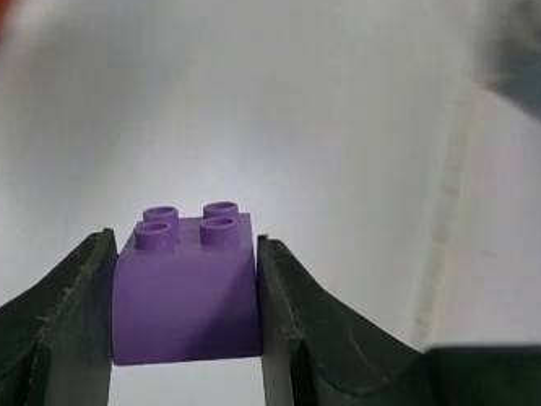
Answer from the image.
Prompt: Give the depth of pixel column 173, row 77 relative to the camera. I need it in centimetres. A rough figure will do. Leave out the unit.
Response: 36

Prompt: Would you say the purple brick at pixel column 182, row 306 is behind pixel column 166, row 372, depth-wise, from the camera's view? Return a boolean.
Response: False

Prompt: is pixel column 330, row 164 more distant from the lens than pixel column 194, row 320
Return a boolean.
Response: True

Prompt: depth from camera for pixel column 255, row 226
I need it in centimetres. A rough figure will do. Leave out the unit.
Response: 37

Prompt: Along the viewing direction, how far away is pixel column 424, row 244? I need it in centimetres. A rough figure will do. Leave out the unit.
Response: 43

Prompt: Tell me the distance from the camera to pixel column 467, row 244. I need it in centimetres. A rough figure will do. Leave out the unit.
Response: 45

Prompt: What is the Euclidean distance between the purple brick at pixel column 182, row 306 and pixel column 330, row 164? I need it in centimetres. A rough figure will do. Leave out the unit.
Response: 28

